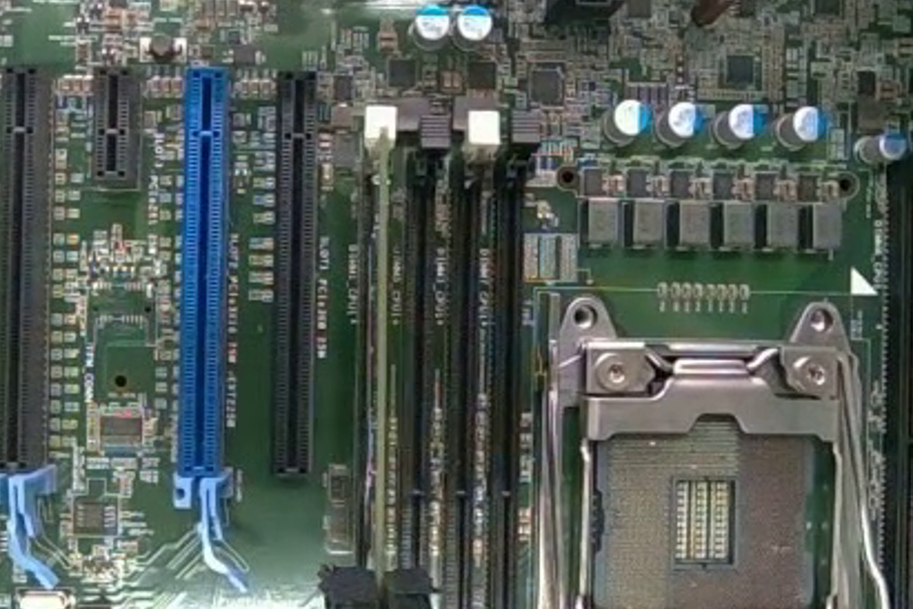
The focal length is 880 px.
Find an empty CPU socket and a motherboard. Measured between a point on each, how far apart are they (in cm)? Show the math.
Empty CPU socket: at (711, 498), depth: about 20.0 cm
Motherboard: at (125, 336), depth: about 20.1 cm
Offset across the image: about 14.0 cm
Depth offset = 20.1 - 20.0 = 0.1 cm
Distance = sqrt(offset across the image^2 + depth offset^2) = sqrt(14.0^2 + 0.1^2) = 14.0 cm
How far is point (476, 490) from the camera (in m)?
0.20
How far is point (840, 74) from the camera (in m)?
0.20
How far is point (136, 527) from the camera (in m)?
0.20
